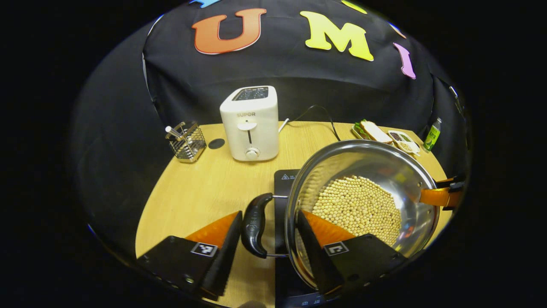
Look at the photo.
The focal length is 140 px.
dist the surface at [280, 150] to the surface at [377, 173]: 10.3 inches
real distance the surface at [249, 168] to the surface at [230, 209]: 5.0 inches
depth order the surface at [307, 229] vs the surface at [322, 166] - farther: the surface at [322, 166]
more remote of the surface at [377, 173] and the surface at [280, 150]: the surface at [280, 150]
